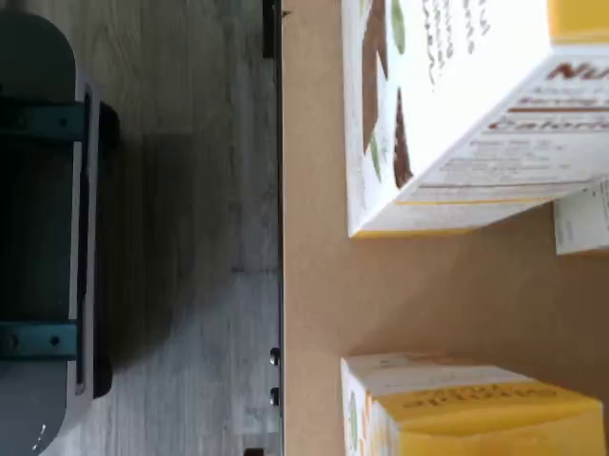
Is the spot at pixel [193, 104] less than 60 inches from the camera? -> yes
How far apart, point to point, are the spot at pixel [193, 104] and the spot at pixel [148, 273] (inches)? -> roughly 11.9 inches
Relative to the camera, is the spot at pixel [405, 90] farther off than the spot at pixel [284, 255]? -> no
What's the distance from my viewpoint to the spot at pixel [148, 273] (inches)? -> roughly 37.8 inches
